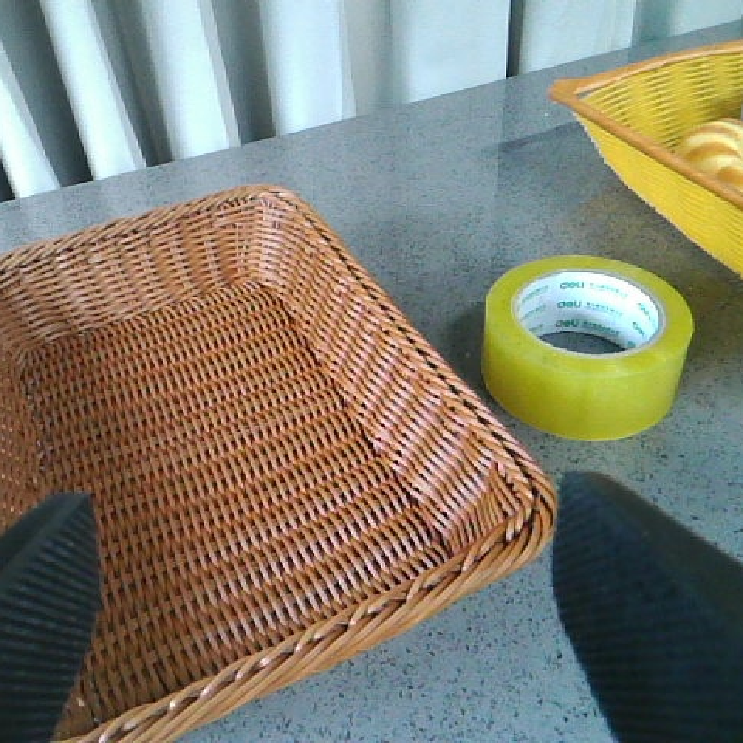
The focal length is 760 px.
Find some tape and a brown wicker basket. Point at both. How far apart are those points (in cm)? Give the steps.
Tape: pixel (568, 393), depth ≈ 40.5 cm
Brown wicker basket: pixel (197, 364), depth ≈ 47.4 cm
Difference in the image plane ≈ 21.2 cm
Depth difference = 47.4 - 40.5 = 6.9 cm
Total distance = √(difference in the image plane² + depth difference²) = √(21.2² + 6.9²) = 22.3 cm
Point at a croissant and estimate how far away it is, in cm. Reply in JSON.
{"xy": [720, 147], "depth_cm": 58.1}
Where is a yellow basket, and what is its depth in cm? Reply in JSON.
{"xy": [638, 109], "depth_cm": 64.4}
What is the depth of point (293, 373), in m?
0.463
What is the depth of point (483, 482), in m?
0.340
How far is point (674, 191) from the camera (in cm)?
52.4
